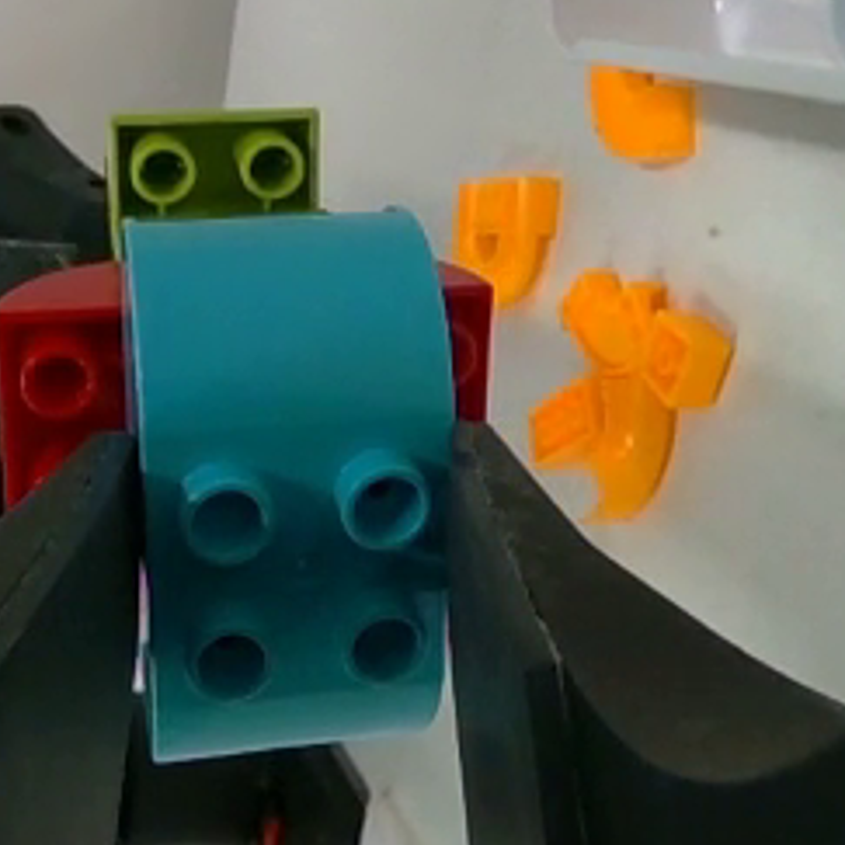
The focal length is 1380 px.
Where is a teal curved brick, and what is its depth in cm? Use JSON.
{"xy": [290, 425], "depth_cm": 13.9}
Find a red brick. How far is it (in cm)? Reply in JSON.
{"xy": [43, 391], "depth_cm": 15.7}
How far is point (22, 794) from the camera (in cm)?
8.8
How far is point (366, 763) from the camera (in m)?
0.46
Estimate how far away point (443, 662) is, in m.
0.14
